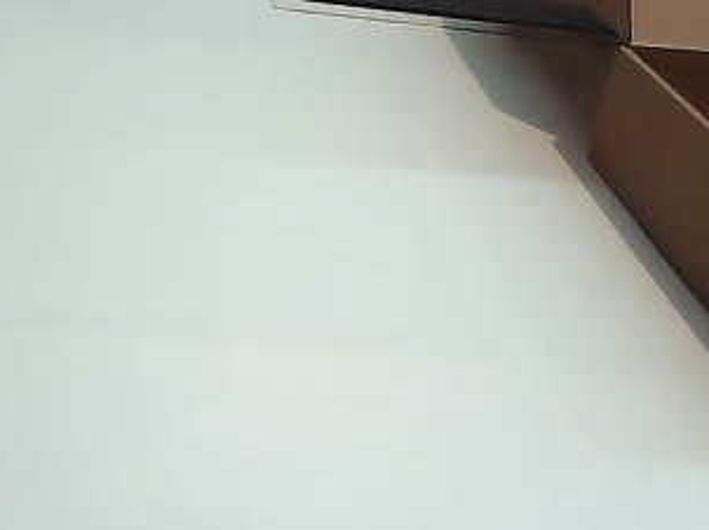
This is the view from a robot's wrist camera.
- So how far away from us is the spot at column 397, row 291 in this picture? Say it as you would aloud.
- Forty-one centimetres
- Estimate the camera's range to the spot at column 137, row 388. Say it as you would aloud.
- Thirty-four centimetres
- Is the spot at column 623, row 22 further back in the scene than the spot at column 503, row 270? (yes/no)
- Yes
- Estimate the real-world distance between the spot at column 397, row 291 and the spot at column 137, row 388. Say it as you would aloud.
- Eleven centimetres
